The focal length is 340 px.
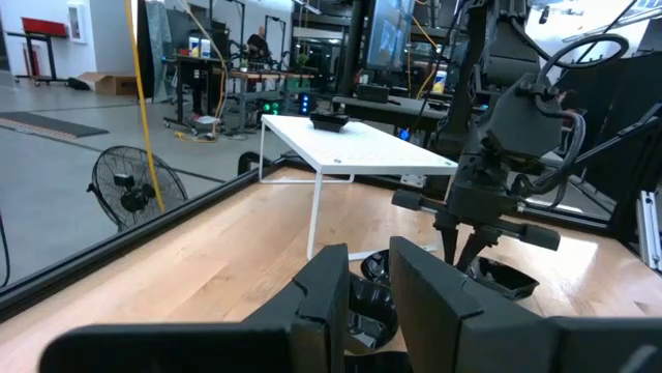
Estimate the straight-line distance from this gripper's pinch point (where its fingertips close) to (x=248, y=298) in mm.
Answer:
285

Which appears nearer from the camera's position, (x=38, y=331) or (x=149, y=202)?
(x=38, y=331)

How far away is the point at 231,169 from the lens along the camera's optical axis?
3148 millimetres

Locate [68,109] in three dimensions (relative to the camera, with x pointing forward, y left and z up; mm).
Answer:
(4412, 3530, 1075)

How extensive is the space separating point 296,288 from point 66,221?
8.233 ft

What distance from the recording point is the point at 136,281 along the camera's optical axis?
0.36 metres

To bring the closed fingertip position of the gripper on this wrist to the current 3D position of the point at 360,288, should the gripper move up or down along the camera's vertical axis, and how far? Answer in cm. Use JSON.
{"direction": "down", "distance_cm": 7.8}

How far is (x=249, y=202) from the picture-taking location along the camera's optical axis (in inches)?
23.26

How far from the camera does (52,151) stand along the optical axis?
303.7 centimetres

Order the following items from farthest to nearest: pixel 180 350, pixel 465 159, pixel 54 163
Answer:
pixel 54 163 → pixel 465 159 → pixel 180 350

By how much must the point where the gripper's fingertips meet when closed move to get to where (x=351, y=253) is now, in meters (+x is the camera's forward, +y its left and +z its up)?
(0.365, -0.014, -0.070)

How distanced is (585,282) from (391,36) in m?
1.04

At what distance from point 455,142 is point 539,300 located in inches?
13.68

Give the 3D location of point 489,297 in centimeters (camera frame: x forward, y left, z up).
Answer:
(6.5, -3.0, -2.1)

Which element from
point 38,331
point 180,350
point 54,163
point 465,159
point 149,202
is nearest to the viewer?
point 180,350

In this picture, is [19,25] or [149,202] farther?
[19,25]

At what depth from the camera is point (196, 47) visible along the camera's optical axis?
3531 mm

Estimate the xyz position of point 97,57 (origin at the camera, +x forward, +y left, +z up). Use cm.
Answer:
(494.3, 352.3, 197.6)

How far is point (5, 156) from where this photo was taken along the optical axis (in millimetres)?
2772

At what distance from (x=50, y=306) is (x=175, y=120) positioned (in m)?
4.32

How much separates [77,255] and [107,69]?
6.02 meters

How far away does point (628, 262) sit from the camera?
0.57m

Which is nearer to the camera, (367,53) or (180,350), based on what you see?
(180,350)

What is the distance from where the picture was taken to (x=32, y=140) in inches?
126.86

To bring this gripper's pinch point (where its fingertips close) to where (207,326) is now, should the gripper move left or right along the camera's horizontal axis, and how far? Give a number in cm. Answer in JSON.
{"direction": "left", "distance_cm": 2.4}

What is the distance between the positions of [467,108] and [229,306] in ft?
1.80

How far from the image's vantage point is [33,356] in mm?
260
